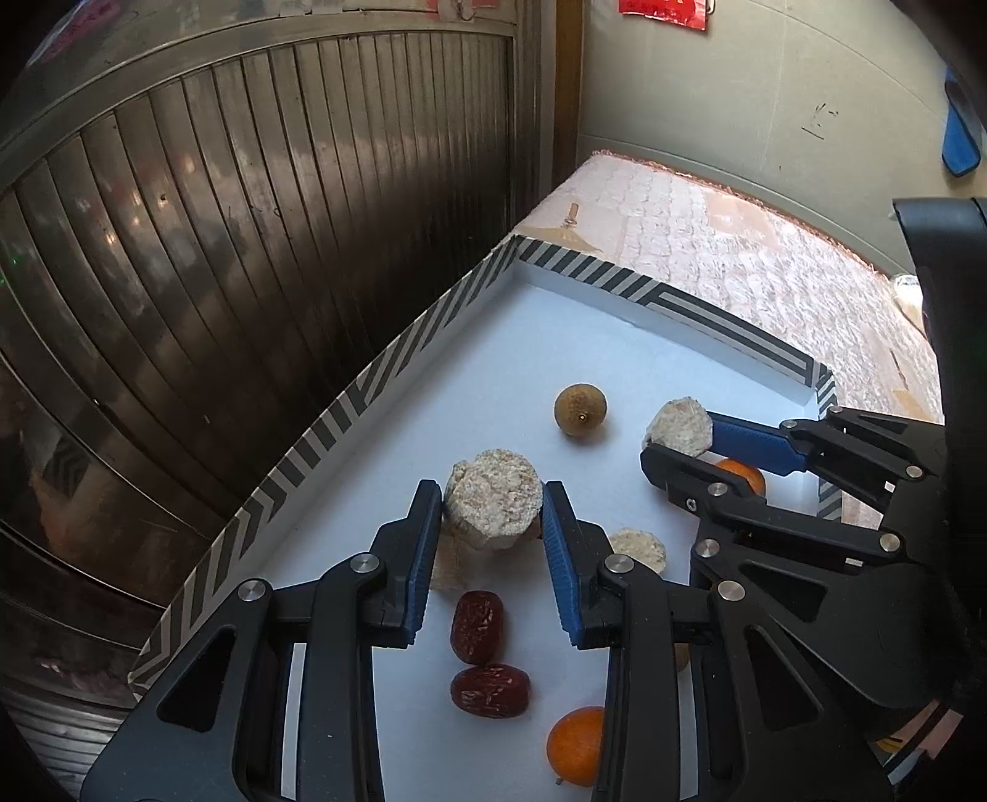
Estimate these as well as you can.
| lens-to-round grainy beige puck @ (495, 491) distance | 116 mm |
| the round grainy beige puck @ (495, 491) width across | 31 mm |
